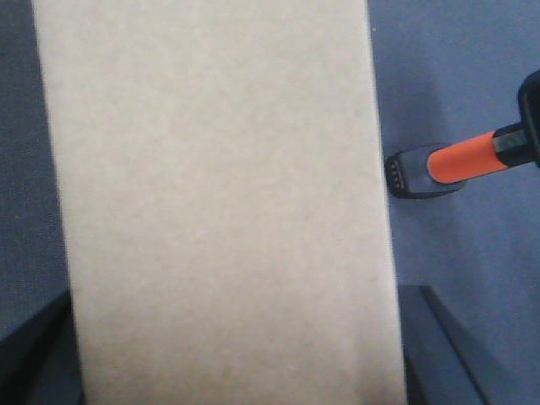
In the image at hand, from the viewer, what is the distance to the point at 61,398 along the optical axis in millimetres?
73

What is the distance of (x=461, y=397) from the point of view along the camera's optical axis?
0.231ft

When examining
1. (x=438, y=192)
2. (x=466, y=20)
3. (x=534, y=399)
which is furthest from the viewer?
(x=466, y=20)

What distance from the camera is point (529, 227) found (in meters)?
0.471

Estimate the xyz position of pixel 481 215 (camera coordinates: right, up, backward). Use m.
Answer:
(0.178, -0.010, -0.446)

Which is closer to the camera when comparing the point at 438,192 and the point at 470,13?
the point at 438,192

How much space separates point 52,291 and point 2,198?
0.192 ft

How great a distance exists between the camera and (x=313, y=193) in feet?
0.252

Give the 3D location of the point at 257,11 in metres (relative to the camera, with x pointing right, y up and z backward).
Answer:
(-0.002, 0.028, -0.075)

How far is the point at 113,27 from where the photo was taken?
73 mm

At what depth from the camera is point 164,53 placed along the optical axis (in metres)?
0.074

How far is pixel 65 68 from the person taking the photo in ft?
0.240

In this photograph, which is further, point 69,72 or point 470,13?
point 470,13

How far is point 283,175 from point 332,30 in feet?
0.076

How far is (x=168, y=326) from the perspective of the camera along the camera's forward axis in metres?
0.075

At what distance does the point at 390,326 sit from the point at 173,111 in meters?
0.045

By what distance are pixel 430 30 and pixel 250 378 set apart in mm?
466

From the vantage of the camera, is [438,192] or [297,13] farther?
[438,192]

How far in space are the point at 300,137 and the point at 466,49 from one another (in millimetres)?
482

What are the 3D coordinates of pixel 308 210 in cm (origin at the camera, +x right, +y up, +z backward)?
(0.6, -0.1, -7.7)

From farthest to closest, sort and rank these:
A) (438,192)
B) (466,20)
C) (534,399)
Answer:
(466,20)
(438,192)
(534,399)

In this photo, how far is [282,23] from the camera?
0.248 ft
